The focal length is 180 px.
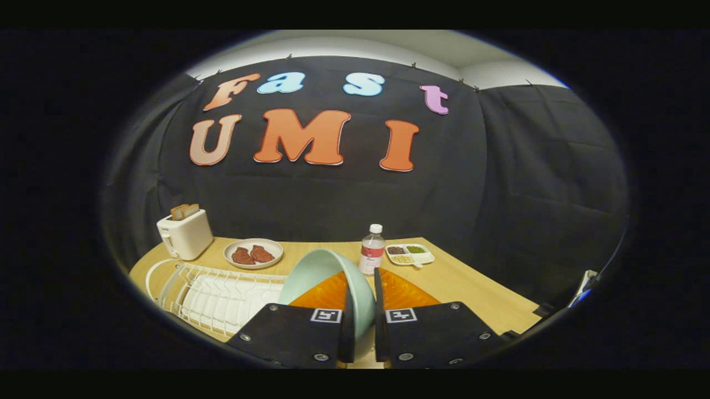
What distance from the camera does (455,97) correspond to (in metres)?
0.685

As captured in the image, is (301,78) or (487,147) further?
(487,147)

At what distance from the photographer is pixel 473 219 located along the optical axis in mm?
861

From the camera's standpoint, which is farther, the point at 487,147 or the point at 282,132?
the point at 487,147

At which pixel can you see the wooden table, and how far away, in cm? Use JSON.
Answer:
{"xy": [471, 288], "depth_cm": 40.8}

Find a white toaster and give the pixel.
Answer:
(185,234)

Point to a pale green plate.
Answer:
(319,274)

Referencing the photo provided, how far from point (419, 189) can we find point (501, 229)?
50.8cm

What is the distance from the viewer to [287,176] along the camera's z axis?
0.626 meters

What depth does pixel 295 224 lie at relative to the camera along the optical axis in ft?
2.215

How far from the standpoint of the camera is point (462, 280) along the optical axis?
457 mm

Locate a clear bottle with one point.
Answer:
(372, 250)

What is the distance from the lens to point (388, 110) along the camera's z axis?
2.102 ft

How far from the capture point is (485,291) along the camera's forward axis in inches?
15.07

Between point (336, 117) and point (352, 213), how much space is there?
433mm

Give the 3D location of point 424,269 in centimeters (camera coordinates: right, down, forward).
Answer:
(21.4, 23.1, 53.2)

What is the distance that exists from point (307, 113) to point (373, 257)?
2.012 feet

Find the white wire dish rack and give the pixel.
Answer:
(213, 296)

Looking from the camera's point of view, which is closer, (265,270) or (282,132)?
(265,270)

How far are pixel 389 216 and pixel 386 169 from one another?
222 mm

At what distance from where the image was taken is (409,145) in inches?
27.48

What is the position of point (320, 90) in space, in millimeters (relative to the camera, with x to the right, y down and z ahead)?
(-149, -527, 561)
